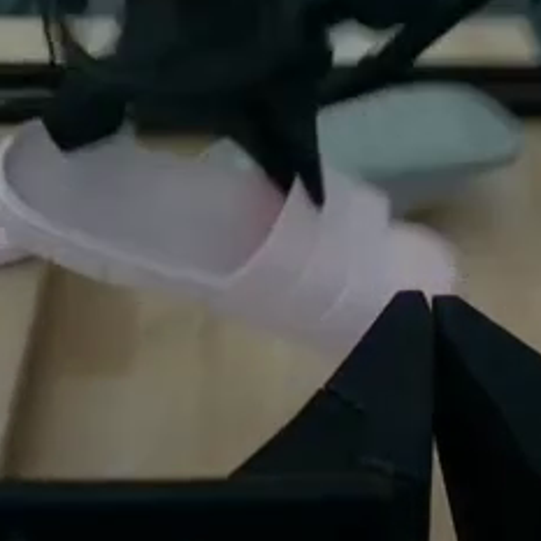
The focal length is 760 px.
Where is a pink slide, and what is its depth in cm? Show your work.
Location: (163, 221)
Opposite edges: (201, 299), (239, 168)
Apparent size = √((239 − 201)² + (299 − 168)²) = 136 px
True size ≈ 6.8 cm
Distance = focal length × true size ÷ apparent size = 760 × 6.8 ÷ 136 = 38.0 cm
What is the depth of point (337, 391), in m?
0.075
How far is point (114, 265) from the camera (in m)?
0.348
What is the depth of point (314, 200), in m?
0.375
